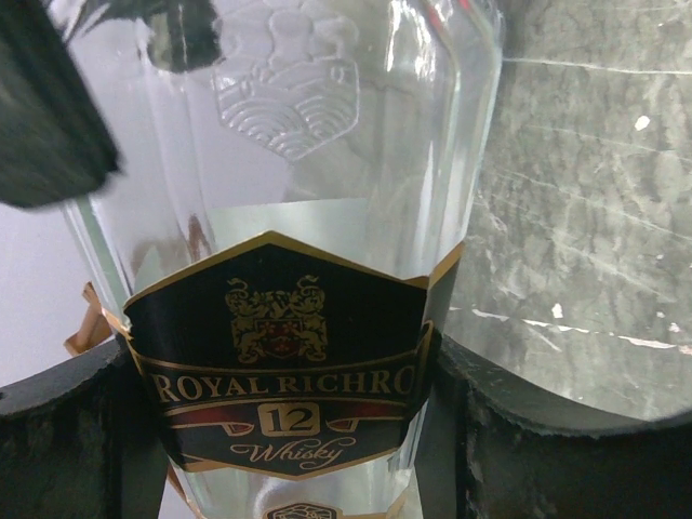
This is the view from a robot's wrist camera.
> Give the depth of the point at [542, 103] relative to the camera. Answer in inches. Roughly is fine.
around 13 inches
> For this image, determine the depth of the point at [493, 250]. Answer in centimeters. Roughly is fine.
around 33 centimeters
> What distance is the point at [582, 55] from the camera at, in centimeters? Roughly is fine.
around 30 centimeters
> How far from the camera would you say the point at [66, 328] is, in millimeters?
around 544 millimeters
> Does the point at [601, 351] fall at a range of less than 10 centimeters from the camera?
no
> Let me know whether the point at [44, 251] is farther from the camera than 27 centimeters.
yes
